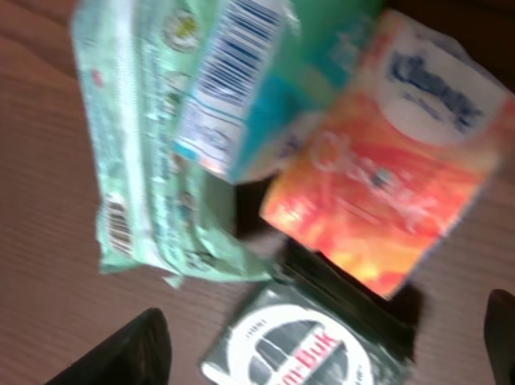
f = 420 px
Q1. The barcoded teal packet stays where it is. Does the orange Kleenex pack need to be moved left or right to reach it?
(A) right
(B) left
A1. B

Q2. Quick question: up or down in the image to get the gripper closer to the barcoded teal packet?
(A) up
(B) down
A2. A

